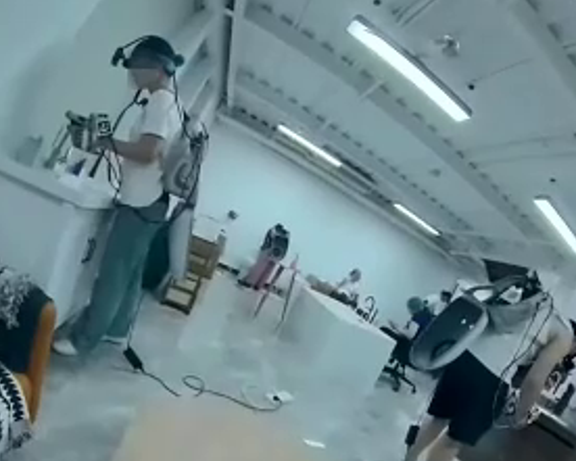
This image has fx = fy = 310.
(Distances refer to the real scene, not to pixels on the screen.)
Q1. How far apart, point to point, are the point at <487, 84> and the point at <272, 49>?
A1. 7.8 feet

Q2. In this picture, how far from the camera is the point at <272, 49>?
A2. 11.9 feet

Q3. Which is the far one, the point at <109, 353> or the point at <268, 251>?
A3. the point at <268, 251>

